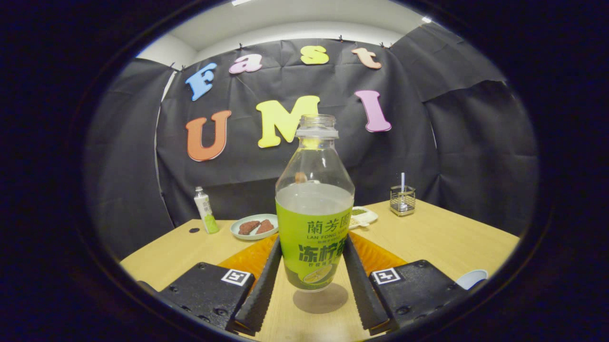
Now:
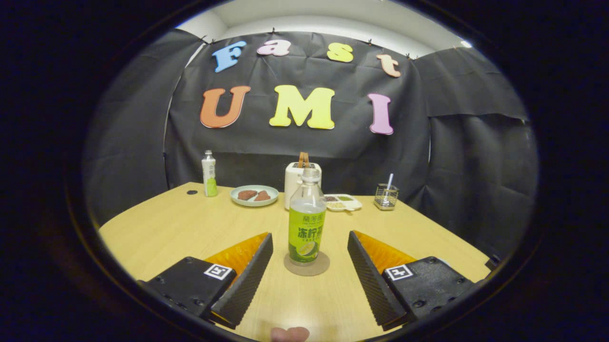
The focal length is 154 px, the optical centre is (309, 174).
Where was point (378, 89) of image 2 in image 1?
[364, 85]
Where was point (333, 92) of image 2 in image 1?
[317, 98]
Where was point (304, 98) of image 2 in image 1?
[289, 110]
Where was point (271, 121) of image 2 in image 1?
[260, 143]
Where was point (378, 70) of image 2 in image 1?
[357, 65]
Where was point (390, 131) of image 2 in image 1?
[388, 126]
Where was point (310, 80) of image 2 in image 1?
[291, 90]
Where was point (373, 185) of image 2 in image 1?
[385, 190]
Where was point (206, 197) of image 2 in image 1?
[208, 234]
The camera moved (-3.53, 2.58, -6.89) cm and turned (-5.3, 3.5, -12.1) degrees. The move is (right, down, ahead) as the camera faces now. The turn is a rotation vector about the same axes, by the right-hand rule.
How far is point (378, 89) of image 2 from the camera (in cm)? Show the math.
In image 1: (364, 85)
Lens distortion: too large to triangulate
Depth by eye ≈ 73.7 cm
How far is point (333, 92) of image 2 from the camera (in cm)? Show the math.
In image 1: (317, 98)
Lens distortion: too large to triangulate
Depth by eye ≈ 73.9 cm
